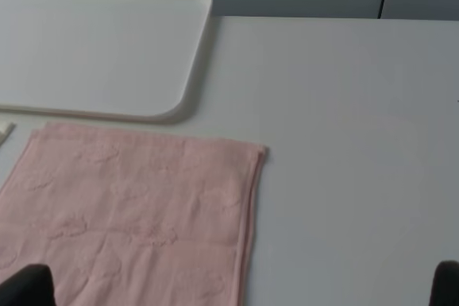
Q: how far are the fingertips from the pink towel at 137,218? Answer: Close to 334 millimeters.
